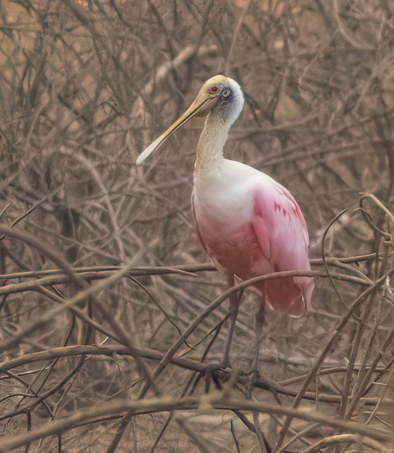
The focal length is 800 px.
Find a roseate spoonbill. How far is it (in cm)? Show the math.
Location: (242, 211)
Endpoints: (199, 91), (256, 367)
Size in pixels = √((256 - 199)² + (367 - 91)²) = 282 px
True size ≈ 50.0 cm
Depth = focal length × true size / size in pixels = 800 × 50.0 / 282 = 141.8 cm
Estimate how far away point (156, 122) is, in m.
1.85
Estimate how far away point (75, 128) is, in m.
1.85
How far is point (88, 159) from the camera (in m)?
1.87
